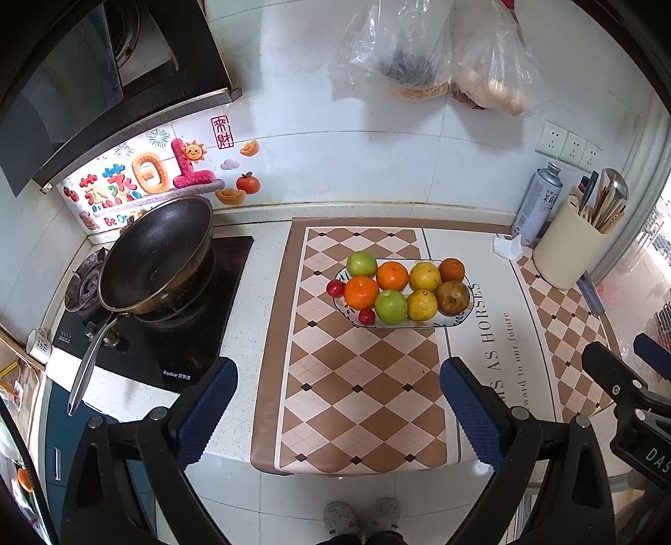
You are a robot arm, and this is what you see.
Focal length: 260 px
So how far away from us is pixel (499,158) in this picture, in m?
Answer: about 0.467 meters
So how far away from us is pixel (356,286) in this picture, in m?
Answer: about 0.442 meters
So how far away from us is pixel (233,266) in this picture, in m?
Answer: about 0.553 meters
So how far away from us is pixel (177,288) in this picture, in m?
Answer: about 0.372 meters
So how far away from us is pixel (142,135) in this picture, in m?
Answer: about 0.408 meters
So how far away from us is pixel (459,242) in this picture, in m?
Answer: about 0.576 meters
